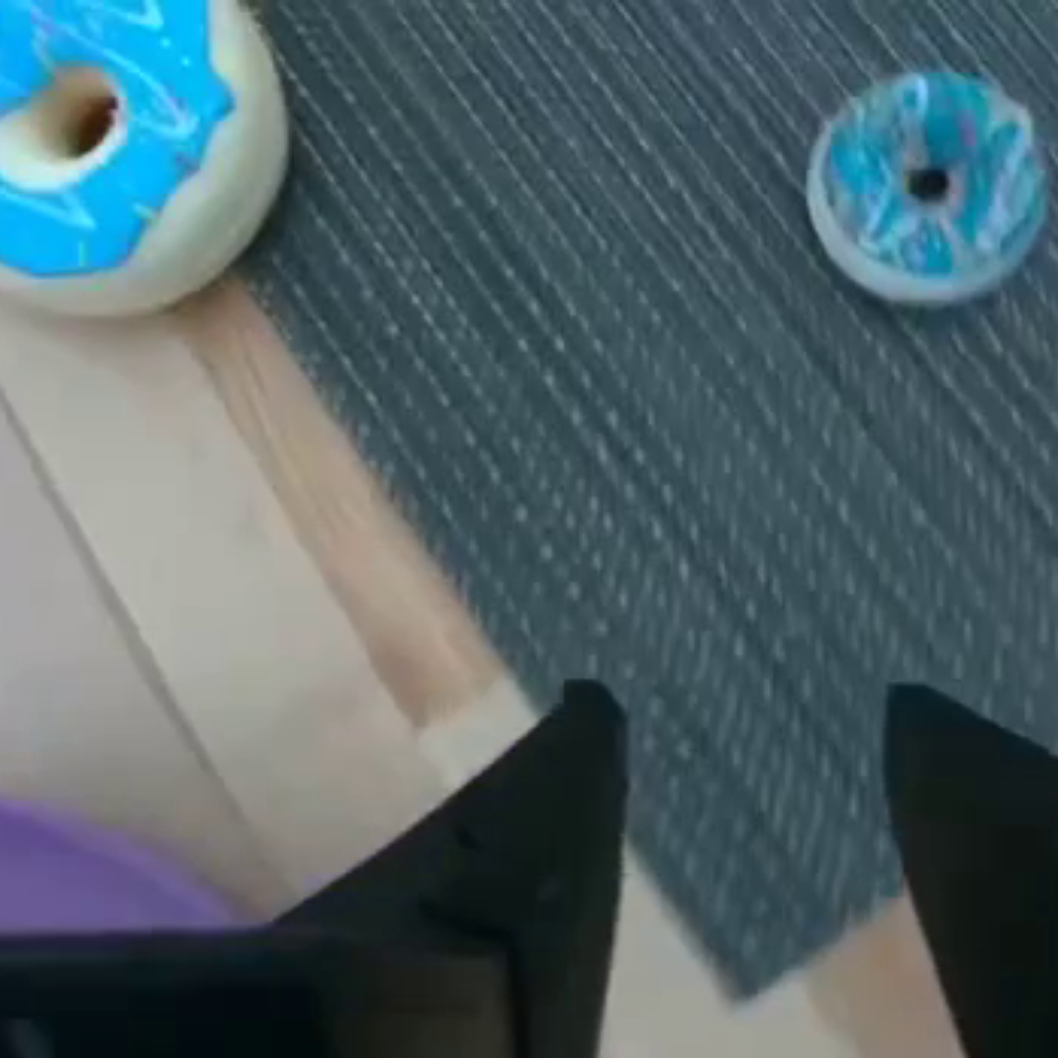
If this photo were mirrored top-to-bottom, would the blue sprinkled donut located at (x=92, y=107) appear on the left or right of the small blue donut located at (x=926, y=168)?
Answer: left
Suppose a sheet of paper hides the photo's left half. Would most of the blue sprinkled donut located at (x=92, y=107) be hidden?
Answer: yes
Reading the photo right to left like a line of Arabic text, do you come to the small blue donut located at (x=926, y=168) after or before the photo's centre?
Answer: before
